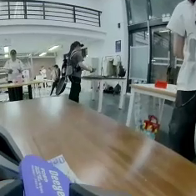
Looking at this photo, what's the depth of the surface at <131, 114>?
1.52 m.
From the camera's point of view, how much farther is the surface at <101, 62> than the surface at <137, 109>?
About 3.89 m.
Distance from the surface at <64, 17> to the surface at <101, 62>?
Somewhere around 2.24 m.
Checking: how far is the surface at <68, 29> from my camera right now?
I'd say 4.40 m.
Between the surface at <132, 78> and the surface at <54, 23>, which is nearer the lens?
The surface at <54, 23>, it seems.
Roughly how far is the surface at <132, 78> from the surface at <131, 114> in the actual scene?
Estimated: 3.71 m.
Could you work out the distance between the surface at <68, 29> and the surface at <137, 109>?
4.10 m or so.
